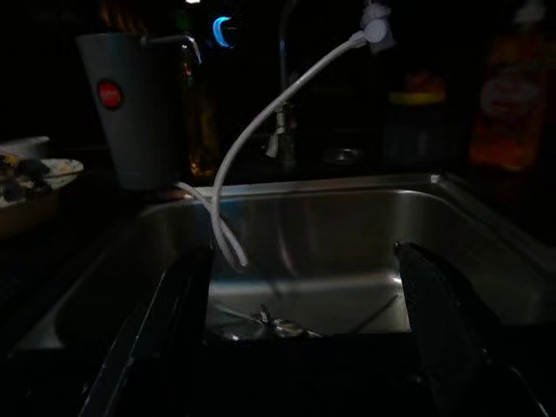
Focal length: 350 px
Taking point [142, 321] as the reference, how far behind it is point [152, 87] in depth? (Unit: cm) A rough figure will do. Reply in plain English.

It's 49 cm farther away.

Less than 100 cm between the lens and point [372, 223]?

yes

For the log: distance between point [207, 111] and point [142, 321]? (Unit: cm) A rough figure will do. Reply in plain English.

I get 59 cm.

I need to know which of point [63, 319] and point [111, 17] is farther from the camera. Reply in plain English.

The farther one is point [111, 17].

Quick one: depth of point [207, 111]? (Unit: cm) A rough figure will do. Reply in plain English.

Approximately 62 cm.

